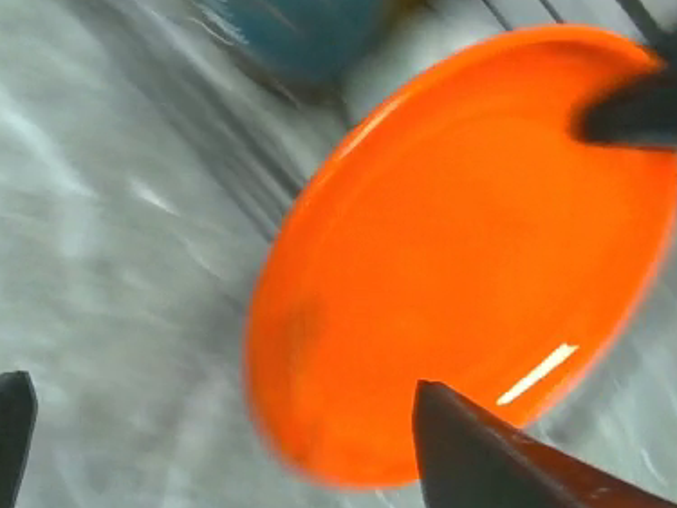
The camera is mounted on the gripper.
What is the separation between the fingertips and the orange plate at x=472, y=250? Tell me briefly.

From the end effector fingertips to the orange plate at x=472, y=250 it is 4.3 in.

